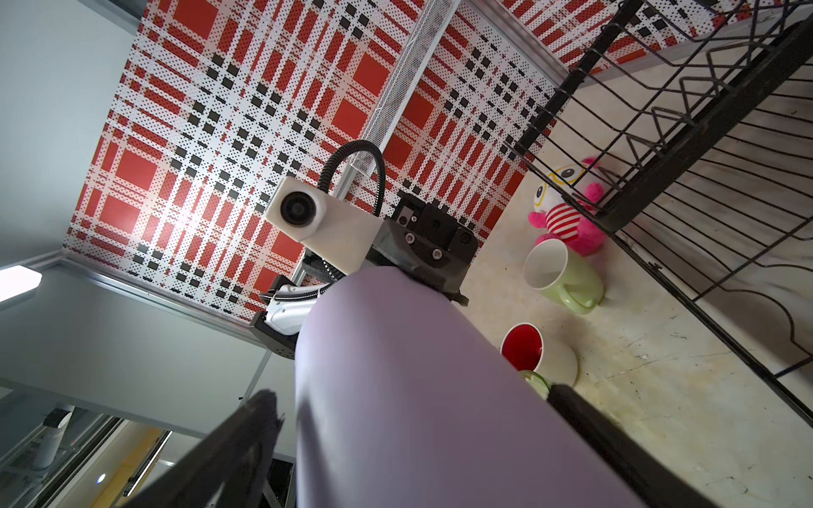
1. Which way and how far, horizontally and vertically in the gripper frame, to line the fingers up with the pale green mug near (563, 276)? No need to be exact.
22 centimetres to the right and 13 centimetres down
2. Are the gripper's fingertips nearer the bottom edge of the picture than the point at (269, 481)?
no
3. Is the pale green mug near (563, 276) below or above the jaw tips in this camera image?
above
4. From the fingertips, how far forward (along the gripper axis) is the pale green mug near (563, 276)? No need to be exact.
approx. 29 centimetres
